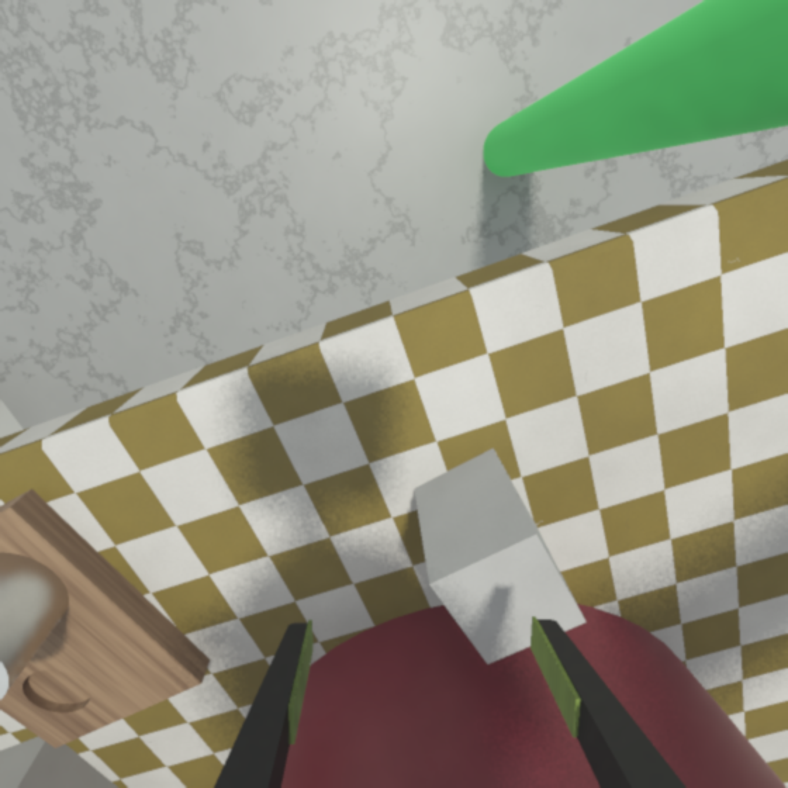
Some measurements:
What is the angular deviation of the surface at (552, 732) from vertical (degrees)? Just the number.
5
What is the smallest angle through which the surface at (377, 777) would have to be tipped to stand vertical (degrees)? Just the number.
5
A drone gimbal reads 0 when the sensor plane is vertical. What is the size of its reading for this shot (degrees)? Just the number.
67
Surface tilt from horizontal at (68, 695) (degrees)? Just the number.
1
